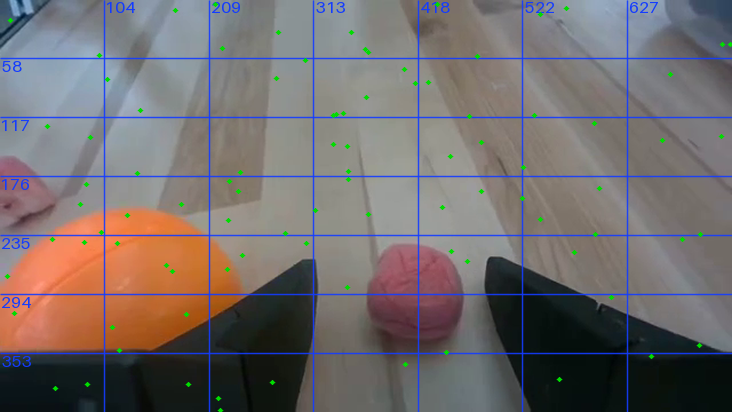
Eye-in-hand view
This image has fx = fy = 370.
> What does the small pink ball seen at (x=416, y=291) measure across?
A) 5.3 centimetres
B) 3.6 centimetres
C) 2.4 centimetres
C
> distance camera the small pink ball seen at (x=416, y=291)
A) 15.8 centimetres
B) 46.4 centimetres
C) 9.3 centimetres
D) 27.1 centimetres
C
